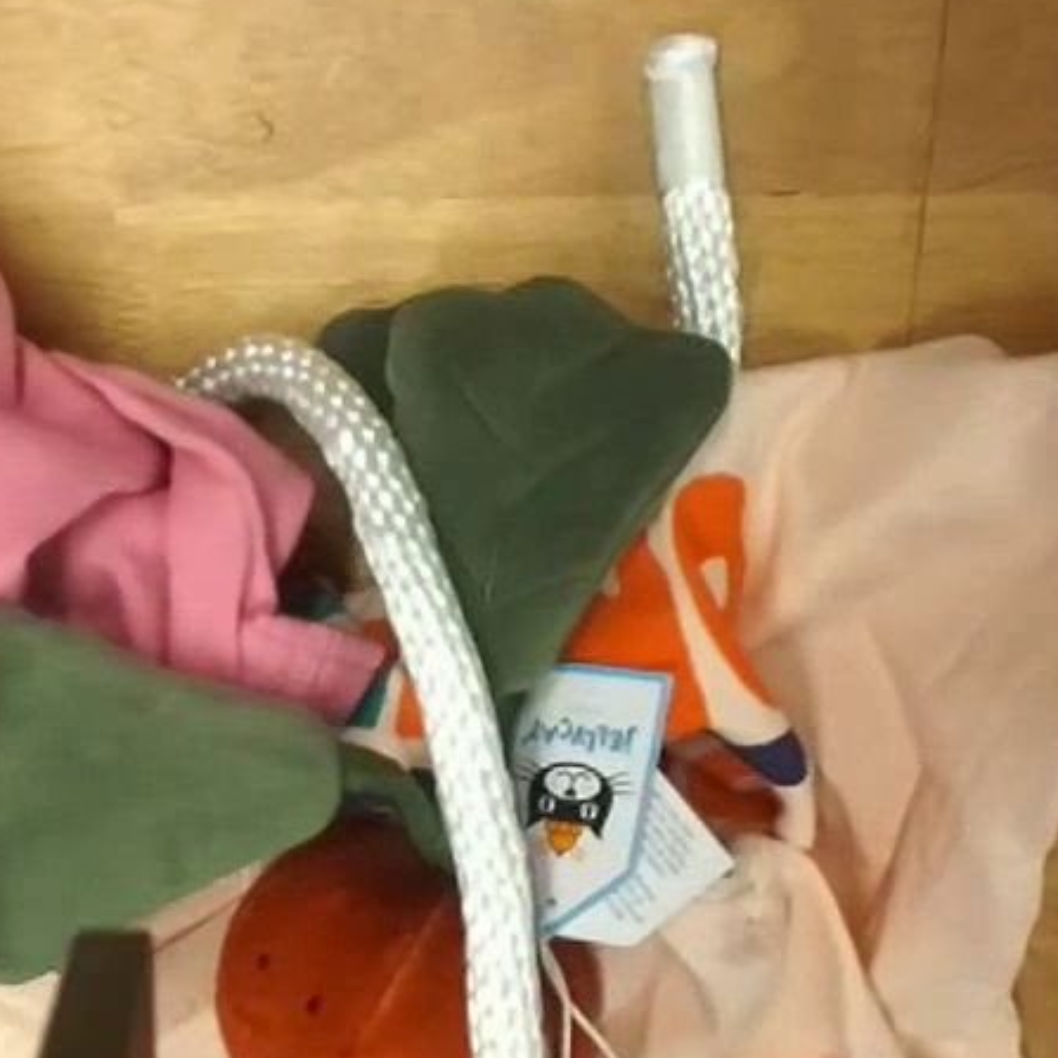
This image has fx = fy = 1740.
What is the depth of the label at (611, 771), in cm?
33.9
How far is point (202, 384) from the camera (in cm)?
35.8
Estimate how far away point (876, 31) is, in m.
0.343
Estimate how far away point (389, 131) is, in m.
0.359
